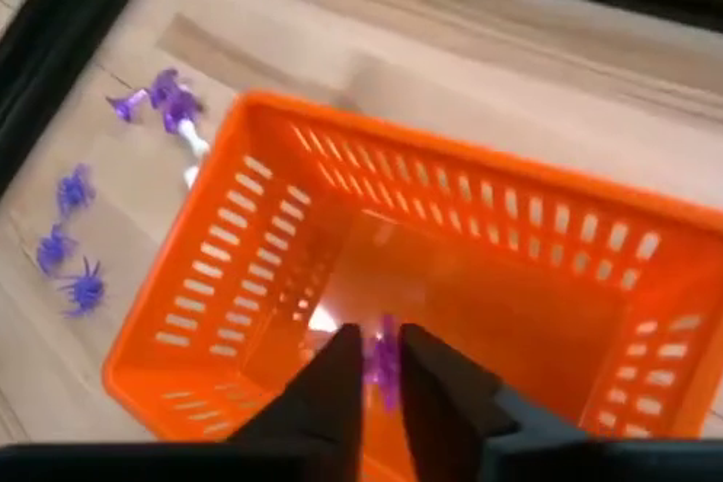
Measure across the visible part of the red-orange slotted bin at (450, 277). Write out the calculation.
Physical span ≈ 15.5 cm
Edges: (162, 250), (715, 395)
Apparent span = √((715 − 162)² + (395 − 250)²) = 572 px
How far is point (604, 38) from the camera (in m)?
0.17
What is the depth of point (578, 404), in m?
0.15
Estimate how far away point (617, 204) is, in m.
0.11
